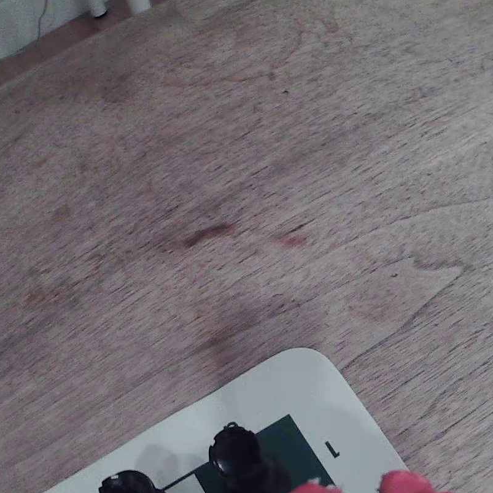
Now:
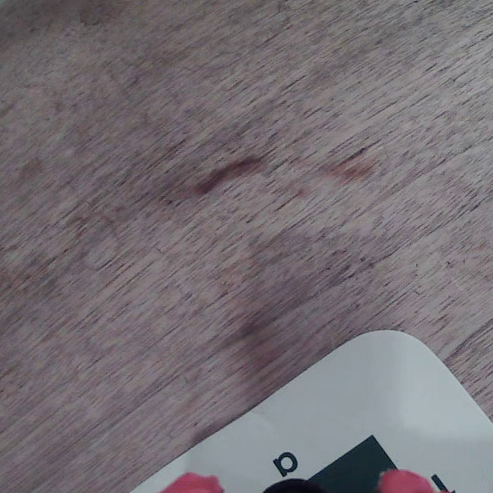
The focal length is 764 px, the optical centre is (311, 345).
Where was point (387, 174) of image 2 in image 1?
[316, 244]
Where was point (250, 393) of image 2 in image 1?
[211, 383]
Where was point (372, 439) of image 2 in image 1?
[288, 416]
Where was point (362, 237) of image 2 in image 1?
[294, 286]
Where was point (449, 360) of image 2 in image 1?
[343, 369]
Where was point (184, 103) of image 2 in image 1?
[178, 178]
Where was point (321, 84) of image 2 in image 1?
[278, 173]
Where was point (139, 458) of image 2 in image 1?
[134, 421]
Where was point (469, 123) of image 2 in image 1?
[378, 211]
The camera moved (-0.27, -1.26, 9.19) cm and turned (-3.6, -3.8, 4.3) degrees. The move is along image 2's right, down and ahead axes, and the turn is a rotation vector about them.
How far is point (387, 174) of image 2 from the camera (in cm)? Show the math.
Match in image 1: (316, 244)
Lens distortion: too large to triangulate
Estimated depth ≈ 19.6 cm
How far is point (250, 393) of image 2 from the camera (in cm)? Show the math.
Match in image 1: (211, 383)
Lens distortion: small
Without the rotation = (211, 383) rotated by (3.6, 3.8, -4.3) degrees = (264, 340)
Parallax in y = 340 − 393 = -53 px
Pixels from centre = 340 − 345 = -5 px
Depth = (focal length × move down − pixels from centre × move ahead) / parallax = (764 × (-1.26) − (-5) × 9.19) / (-53) = (-962.64 − (-45.95)) / (-53) = -916.69 / (-53) = 17.3 cm
